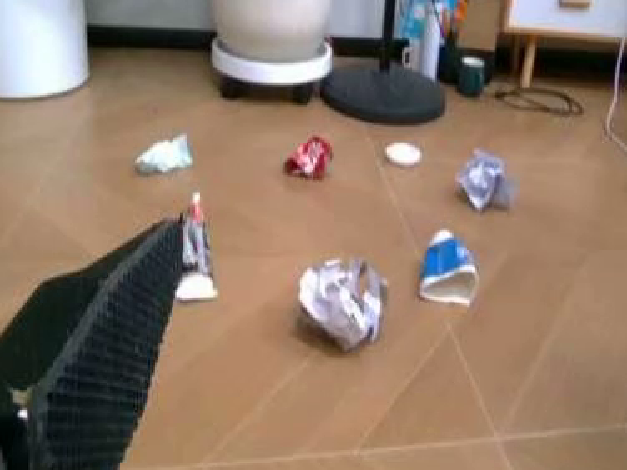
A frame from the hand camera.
Input: Which of pixel column 389, row 292 and pixel column 187, row 144 is at the greater distance from the camera?
A. pixel column 187, row 144
B. pixel column 389, row 292
Output: A
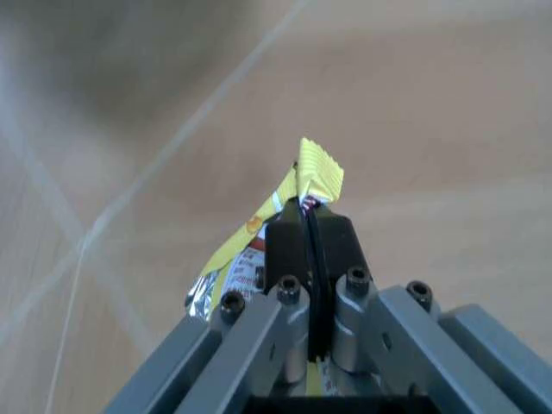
Input: Which of pixel column 247, row 68 and pixel column 97, row 250 is at the greater distance from the camera?
A. pixel column 247, row 68
B. pixel column 97, row 250
Output: A
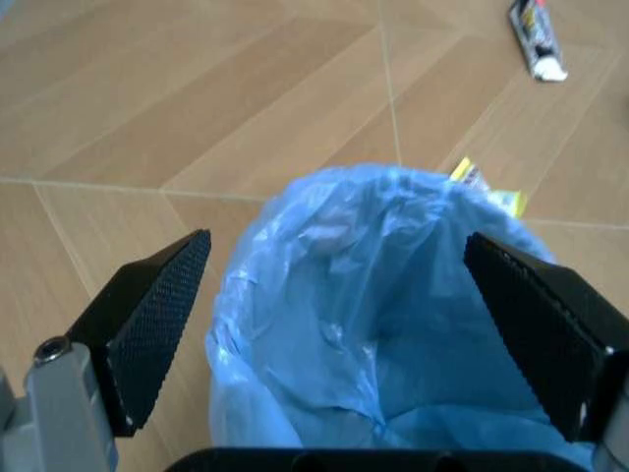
Input: Which of pixel column 83, row 159 and pixel column 294, row 64 is at the greater distance from the camera?
A. pixel column 83, row 159
B. pixel column 294, row 64
Output: B
